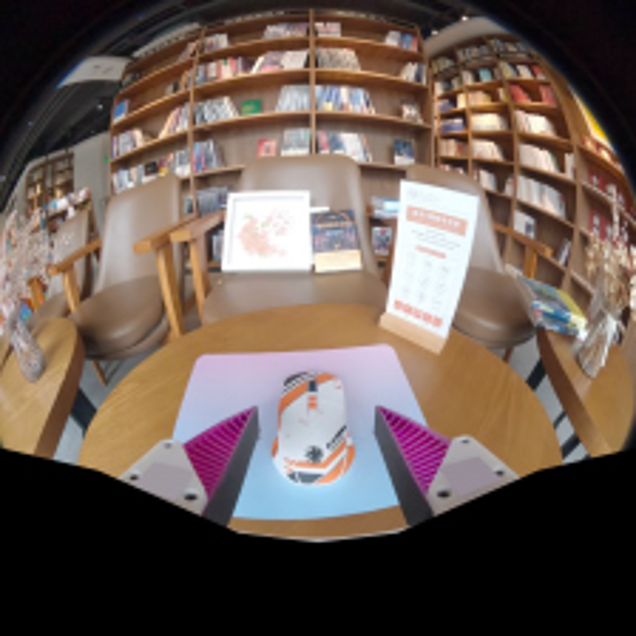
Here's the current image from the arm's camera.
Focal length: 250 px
the surface at (248,151) camera depth (metres):
1.57
the surface at (322,259) camera depth (metres):
0.77
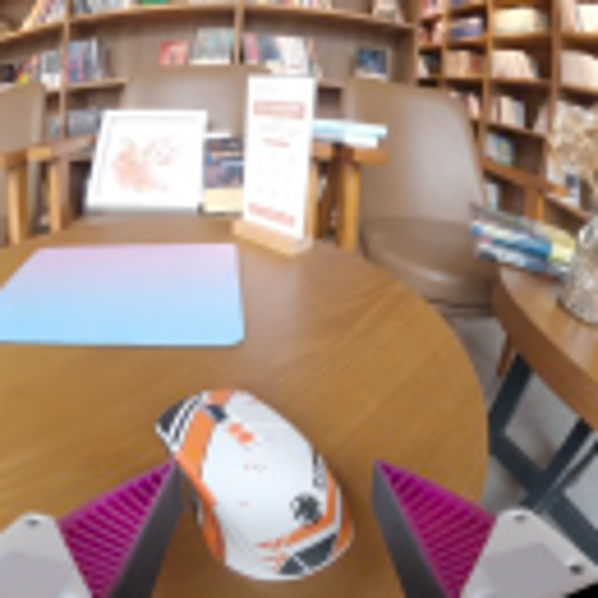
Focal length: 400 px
the surface at (595,167) camera depth (metres):
0.33
the surface at (526,370) camera depth (metres):
0.68
